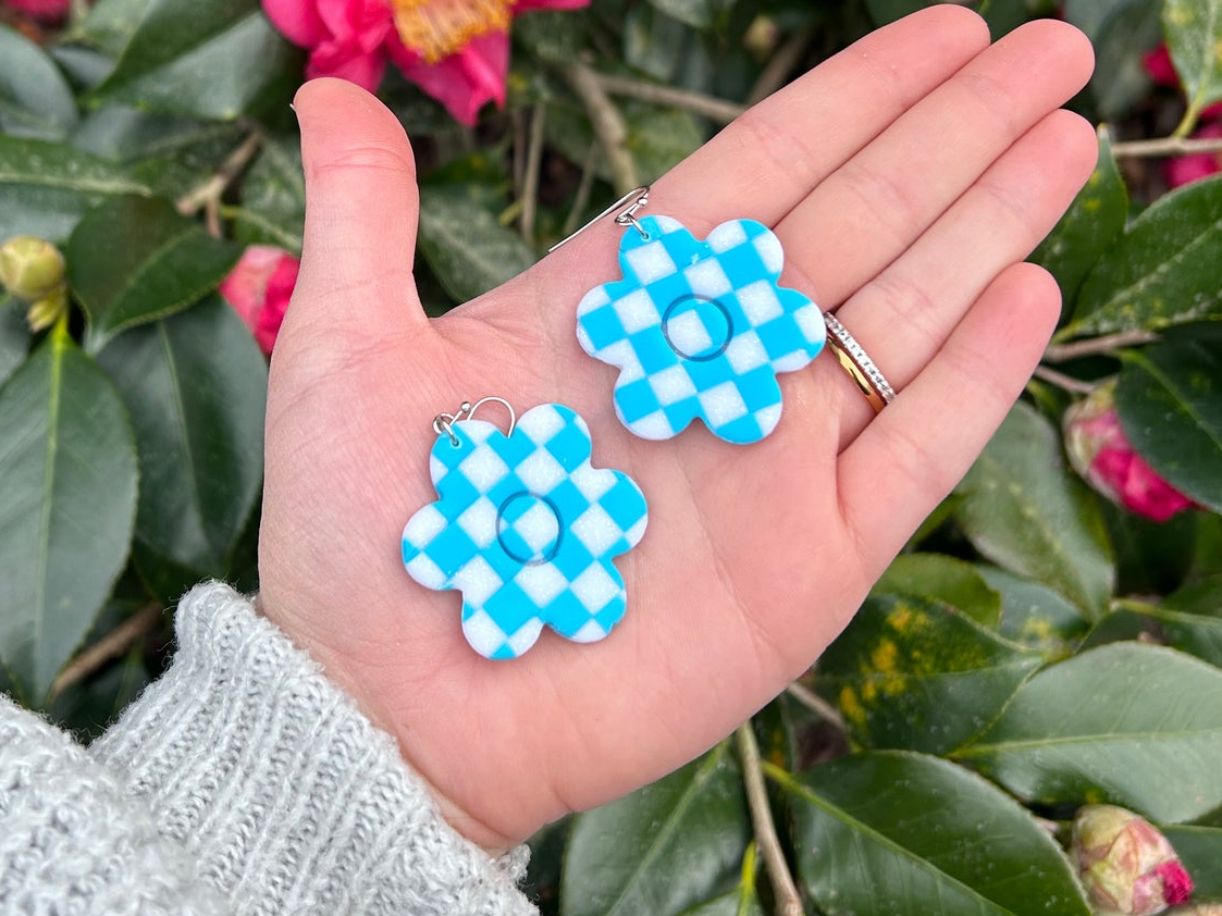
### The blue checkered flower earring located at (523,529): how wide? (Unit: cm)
roughly 5.2 cm

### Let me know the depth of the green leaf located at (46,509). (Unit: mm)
Estimated at 362 mm.

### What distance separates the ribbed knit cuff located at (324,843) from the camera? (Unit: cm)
32.7 cm from the camera.

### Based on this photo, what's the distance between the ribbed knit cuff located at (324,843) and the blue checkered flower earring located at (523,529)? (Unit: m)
Somewhere around 0.074 m.

